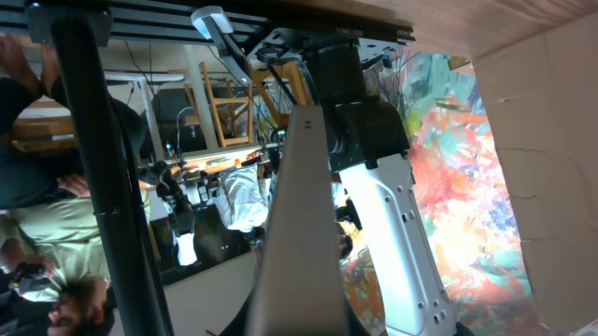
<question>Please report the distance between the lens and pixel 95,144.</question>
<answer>Around 19.6cm.</answer>
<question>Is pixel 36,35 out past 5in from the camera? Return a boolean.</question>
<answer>True</answer>
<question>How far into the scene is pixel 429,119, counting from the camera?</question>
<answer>Around 247.4cm.</answer>
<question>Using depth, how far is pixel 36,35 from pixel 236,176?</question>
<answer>Around 192.2cm.</answer>
